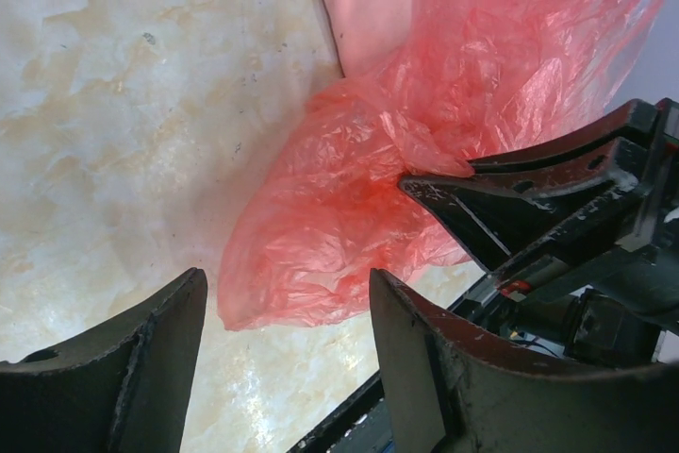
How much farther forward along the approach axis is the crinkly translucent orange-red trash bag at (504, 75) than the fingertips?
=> about 146 mm
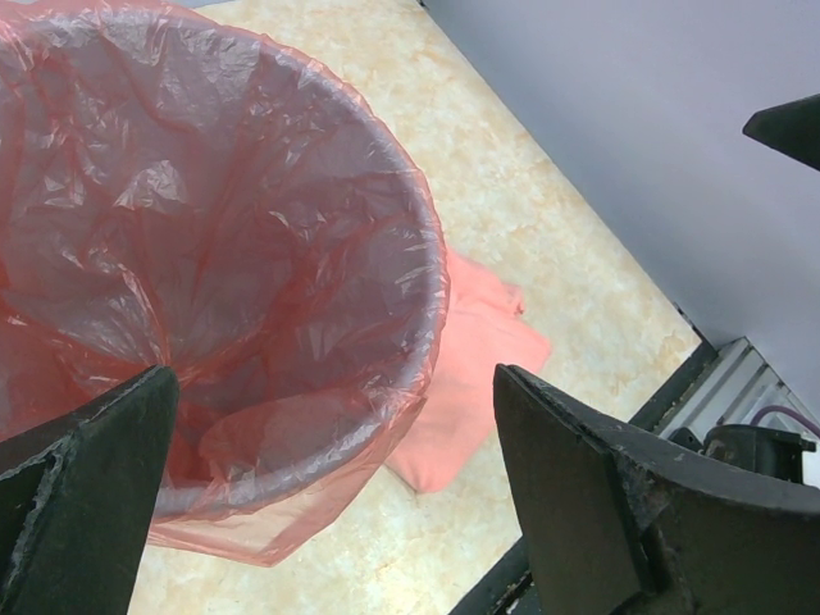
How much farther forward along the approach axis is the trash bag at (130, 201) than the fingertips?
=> about 184 mm
